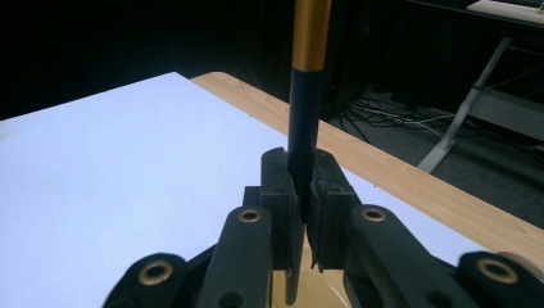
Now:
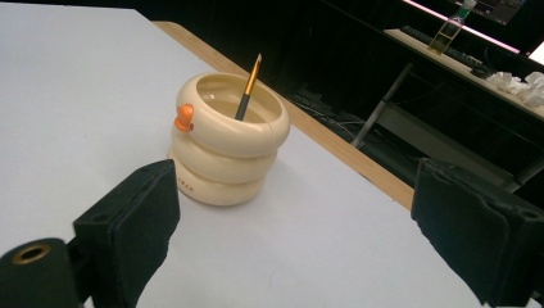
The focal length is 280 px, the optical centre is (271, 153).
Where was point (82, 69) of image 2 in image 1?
[114, 175]
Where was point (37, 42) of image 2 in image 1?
[70, 150]
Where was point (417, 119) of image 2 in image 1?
[529, 102]
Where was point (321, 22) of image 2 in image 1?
[378, 16]
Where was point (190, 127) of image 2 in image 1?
out of view
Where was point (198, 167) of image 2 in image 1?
out of view
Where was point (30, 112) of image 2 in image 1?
[46, 268]
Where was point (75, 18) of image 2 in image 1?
[112, 103]
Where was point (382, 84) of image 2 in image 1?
[467, 66]
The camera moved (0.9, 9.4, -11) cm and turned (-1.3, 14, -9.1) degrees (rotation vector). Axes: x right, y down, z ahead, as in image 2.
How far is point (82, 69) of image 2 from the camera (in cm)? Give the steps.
Match in image 1: (114, 175)
Lens distortion: small
Without the rotation = (114, 175) rotated by (1.3, -14, 9.1) degrees = (6, 136)
Disparity in x = 6 - 82 = -76 px
Pixels from centre = 6 - 271 = -265 px
Depth = (focal length · move right - pixels from centre · move ahead) / disparity = (280 · 0.9 - (-265) · (-11)) / (-76) = (252 - 2915) / (-76) = -2663 / (-76) = 35.0 cm
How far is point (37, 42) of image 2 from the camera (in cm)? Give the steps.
Match in image 1: (70, 150)
Lens distortion: small
Without the rotation = (70, 150) rotated by (1.3, -14, 9.1) degrees = (-54, 96)
Disparity in x = -54 - 37 = -91 px
Pixels from centre = -54 - 271 = -325 px
Depth = (focal length · move right - pixels from centre · move ahead) / disparity = (280 · 0.9 - (-325) · (-11)) / (-91) = (252 - 3575) / (-91) = -3323 / (-91) = 36.5 cm
